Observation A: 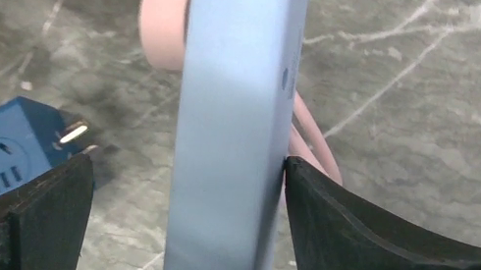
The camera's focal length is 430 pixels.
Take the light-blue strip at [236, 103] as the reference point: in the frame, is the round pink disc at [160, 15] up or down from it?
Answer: up
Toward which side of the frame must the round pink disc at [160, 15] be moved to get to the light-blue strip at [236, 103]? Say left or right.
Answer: right
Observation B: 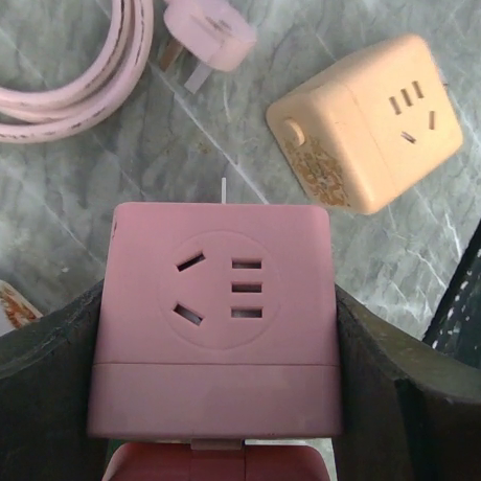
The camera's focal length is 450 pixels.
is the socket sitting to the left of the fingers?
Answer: Nope
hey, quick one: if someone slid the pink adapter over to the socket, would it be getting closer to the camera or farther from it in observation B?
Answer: farther
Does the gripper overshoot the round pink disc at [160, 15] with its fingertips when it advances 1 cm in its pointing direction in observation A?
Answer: Nope
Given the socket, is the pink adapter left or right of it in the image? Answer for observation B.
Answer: left
